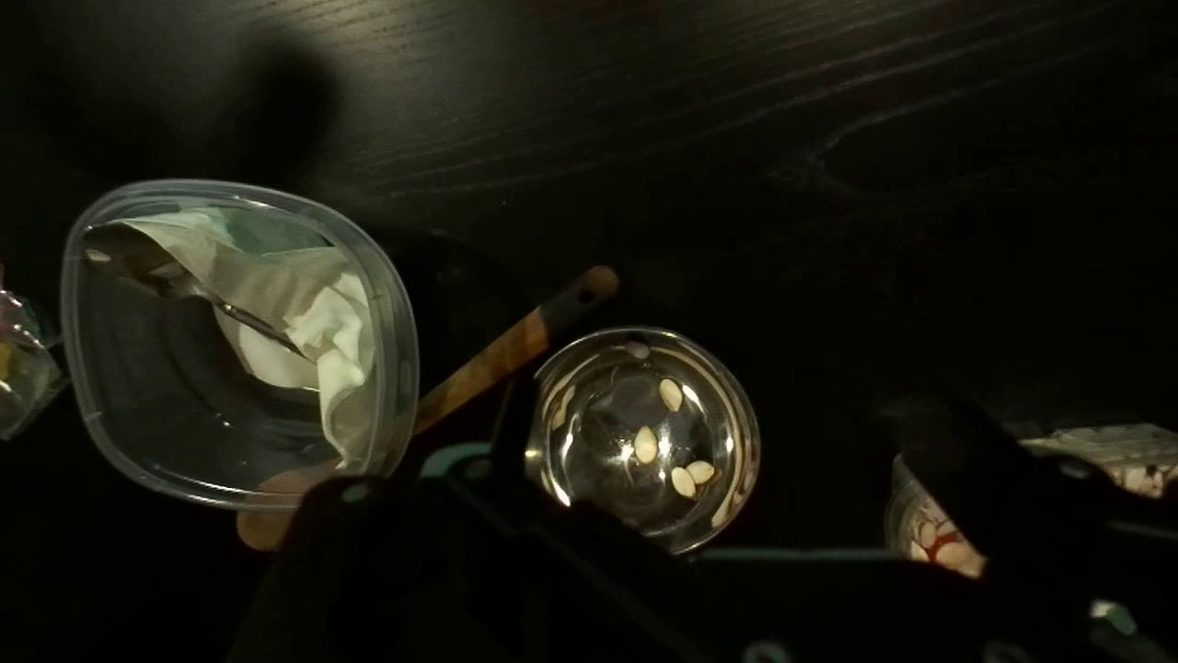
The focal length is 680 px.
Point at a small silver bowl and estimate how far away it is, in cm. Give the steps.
Position in the image: (644, 426)
Opposite edges: (539, 382), (755, 479)
Size in the image = √((755 − 539)² + (479 − 382)²) = 237 px
Physical size ≈ 12.1 cm
Distance from the camera = focal length × physical size / size in the image = 680 × 12.1 / 237 = 34.7 cm
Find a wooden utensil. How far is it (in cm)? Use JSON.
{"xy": [525, 342], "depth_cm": 37.7}
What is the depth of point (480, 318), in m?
0.388
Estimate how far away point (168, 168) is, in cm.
38.4
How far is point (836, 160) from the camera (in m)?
0.343
